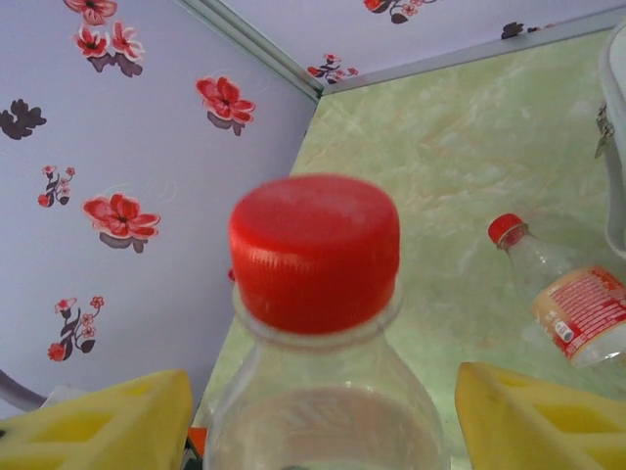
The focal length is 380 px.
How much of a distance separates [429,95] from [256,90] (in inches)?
13.72

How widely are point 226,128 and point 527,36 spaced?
0.489m

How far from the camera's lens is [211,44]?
0.660 meters

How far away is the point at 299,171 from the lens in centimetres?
68.9

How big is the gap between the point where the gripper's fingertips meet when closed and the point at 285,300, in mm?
31

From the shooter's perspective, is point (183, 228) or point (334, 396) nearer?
point (334, 396)

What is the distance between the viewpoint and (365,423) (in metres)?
0.093

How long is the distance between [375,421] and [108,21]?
0.684 metres

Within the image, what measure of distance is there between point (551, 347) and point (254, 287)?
1.059 feet

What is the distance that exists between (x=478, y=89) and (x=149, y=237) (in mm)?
552

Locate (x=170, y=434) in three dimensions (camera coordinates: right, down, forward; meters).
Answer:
(-0.032, 0.044, 0.083)

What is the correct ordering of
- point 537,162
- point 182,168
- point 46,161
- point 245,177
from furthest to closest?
point 245,177
point 182,168
point 46,161
point 537,162

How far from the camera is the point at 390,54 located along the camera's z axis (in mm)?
592

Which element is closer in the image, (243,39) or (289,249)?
(289,249)

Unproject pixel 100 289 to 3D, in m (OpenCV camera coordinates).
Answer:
(-0.354, 0.088, 0.620)

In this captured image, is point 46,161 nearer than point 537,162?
No

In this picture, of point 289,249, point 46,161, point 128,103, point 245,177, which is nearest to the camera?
point 289,249

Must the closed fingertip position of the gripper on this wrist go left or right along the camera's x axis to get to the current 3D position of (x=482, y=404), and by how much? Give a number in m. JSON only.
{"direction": "right", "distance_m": 0.033}

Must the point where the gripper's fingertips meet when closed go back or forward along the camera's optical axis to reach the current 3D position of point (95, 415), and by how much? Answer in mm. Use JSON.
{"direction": "back", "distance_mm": 22}

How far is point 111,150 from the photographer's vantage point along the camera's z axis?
1.963 feet

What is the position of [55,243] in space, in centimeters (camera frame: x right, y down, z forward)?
(-39.7, 1.2, 57.5)

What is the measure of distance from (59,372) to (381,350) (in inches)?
27.14

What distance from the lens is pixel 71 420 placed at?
7.1 cm

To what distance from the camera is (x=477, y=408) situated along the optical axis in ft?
0.267

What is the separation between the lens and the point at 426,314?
405 mm

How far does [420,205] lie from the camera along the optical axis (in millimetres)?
463

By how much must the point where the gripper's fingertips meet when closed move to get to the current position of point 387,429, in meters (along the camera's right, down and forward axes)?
(0.016, 0.012, 0.003)
